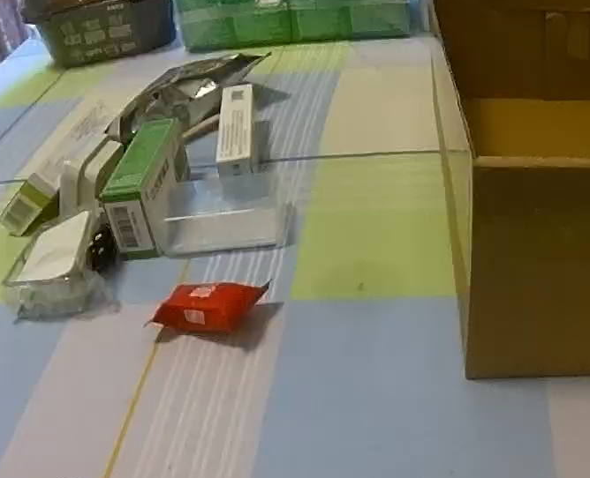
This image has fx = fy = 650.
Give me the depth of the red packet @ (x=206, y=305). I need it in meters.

The red packet @ (x=206, y=305) sits 0.38 meters from the camera.

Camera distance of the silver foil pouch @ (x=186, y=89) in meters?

In camera coordinates, the silver foil pouch @ (x=186, y=89) has a depth of 0.59 meters.

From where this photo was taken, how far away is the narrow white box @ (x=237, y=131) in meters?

The camera depth at the narrow white box @ (x=237, y=131) is 0.52 meters.

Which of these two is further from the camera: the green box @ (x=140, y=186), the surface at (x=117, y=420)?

Ranking the green box @ (x=140, y=186) and the surface at (x=117, y=420) by depth, the farther comes out as the green box @ (x=140, y=186).

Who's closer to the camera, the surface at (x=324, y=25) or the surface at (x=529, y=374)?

Looking at the surface at (x=324, y=25) and the surface at (x=529, y=374), what sits nearer the lens is the surface at (x=529, y=374).

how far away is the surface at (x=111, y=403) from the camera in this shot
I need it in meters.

Relative to the camera, the surface at (x=111, y=403) sits at a depth of 0.36 meters.

